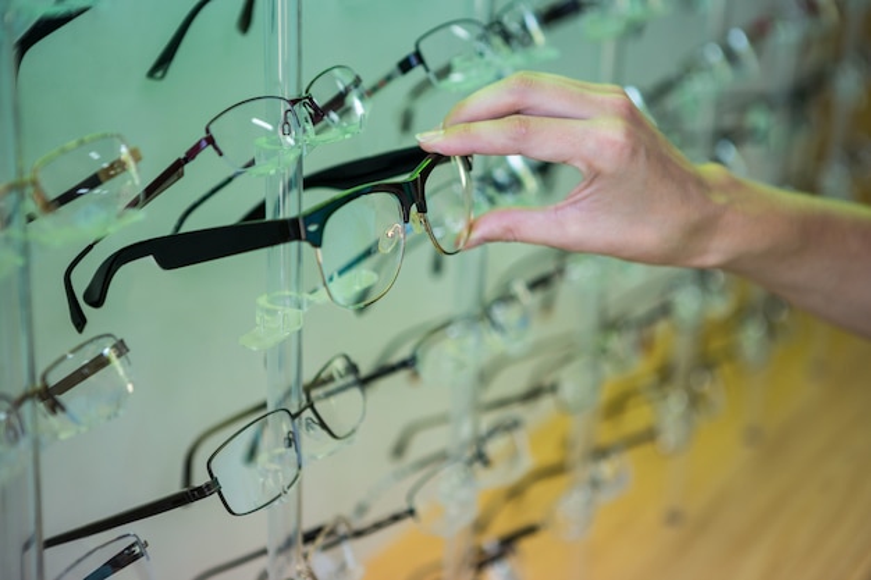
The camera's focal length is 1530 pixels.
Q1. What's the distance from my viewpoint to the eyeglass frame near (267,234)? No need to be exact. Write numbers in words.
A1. six hundred twenty-eight millimetres

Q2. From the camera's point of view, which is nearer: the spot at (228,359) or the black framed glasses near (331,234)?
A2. the black framed glasses near (331,234)

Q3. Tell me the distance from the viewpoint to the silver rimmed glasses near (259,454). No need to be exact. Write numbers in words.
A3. six hundred sixty-one millimetres

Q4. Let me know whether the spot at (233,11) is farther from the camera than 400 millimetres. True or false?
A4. true

